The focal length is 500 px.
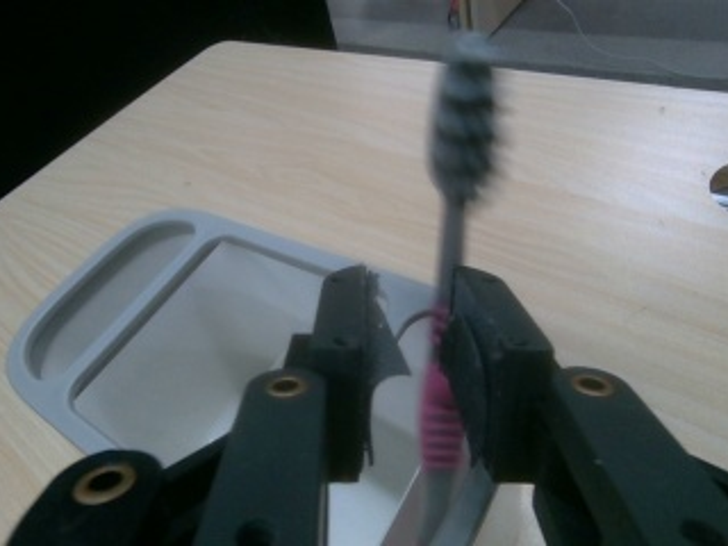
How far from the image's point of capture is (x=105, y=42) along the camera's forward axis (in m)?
0.688

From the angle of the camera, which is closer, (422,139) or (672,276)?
(672,276)

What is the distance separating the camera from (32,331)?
15.3cm

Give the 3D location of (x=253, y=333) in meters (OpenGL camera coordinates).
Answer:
(-0.043, -0.024, -0.194)

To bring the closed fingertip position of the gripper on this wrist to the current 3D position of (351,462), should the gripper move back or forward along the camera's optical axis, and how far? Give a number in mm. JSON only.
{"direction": "back", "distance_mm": 37}

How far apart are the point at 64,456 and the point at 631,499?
0.287 metres

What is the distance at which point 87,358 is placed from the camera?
14.1cm

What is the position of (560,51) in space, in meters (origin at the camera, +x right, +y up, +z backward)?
(0.608, 0.686, -1.520)

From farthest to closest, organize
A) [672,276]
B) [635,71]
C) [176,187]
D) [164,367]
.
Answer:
[635,71], [176,187], [672,276], [164,367]

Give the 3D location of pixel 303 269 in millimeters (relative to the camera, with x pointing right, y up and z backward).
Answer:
(-18, 1, -152)

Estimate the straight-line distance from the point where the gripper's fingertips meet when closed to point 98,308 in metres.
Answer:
0.110

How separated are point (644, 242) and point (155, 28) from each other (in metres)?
0.760

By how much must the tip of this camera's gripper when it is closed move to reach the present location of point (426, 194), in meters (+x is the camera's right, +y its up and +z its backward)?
(0.032, 0.057, -0.205)

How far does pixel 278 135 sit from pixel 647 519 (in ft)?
1.292

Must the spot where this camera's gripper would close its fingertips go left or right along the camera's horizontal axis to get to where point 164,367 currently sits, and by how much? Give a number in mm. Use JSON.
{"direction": "left", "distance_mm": 75}

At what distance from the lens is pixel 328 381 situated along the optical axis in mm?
74

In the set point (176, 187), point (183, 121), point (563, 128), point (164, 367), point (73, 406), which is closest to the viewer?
point (73, 406)

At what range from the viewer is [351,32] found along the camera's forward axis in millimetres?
1905

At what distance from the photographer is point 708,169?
275 millimetres

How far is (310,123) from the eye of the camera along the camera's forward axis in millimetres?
403

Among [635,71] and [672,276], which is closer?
[672,276]

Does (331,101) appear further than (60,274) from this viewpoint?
Yes

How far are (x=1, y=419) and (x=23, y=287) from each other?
11.1cm

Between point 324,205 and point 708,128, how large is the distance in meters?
0.240

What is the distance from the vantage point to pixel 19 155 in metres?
0.646

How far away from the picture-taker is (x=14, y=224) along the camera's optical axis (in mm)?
416
